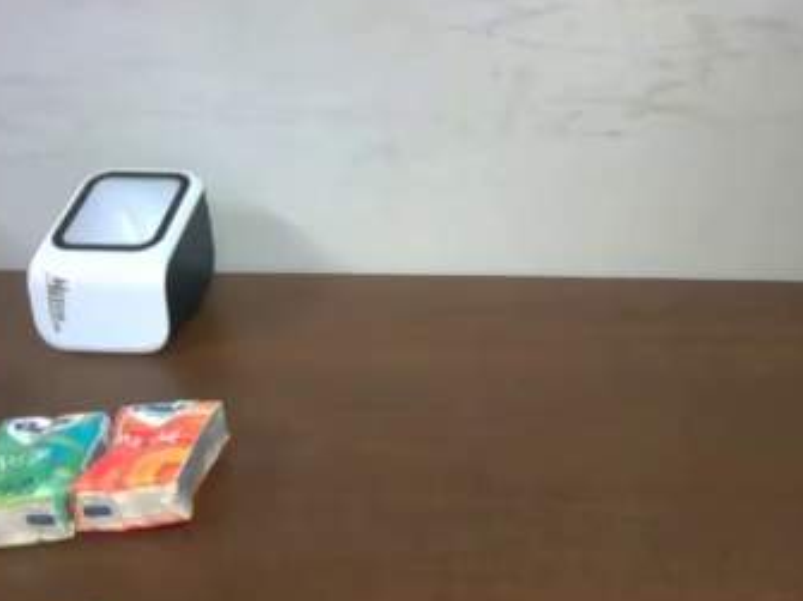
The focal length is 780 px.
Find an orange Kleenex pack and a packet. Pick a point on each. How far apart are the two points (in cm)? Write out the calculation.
Orange Kleenex pack: at (135, 489), depth ≈ 35.0 cm
Packet: at (8, 504), depth ≈ 34.1 cm
Offset across the image ≈ 5.3 cm
Depth offset = 35.0 - 34.1 = 0.9 cm
Total distance = √(offset across the image² + depth offset²) = √(5.3² + 0.9²) = 5.4 cm
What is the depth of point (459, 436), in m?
0.434
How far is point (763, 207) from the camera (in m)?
0.610
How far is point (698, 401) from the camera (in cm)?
47.1
